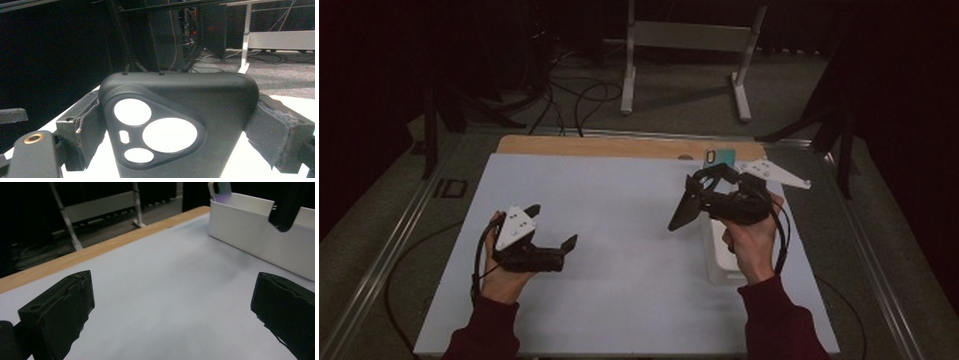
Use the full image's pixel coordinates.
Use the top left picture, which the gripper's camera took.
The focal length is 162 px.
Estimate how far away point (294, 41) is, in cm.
132.6
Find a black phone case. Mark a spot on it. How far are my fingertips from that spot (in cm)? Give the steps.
Where the fingertips would meet: pixel (170, 97), depth ≈ 11.2 cm
Black phone case: pixel (178, 122), depth ≈ 8.1 cm
Ahead = object depth - fingertip depth = 8.1 - 11.2 = -3.1 cm
Right of the fingertips ≈ 0.2 cm
Down from the fingertips ≈ 1.1 cm
Total distance = √(ahead² + right² + down²) = √((-3.1)² + 0.2² + 1.1²) = 3.3 cm
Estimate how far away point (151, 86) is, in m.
0.074
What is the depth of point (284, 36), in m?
1.337
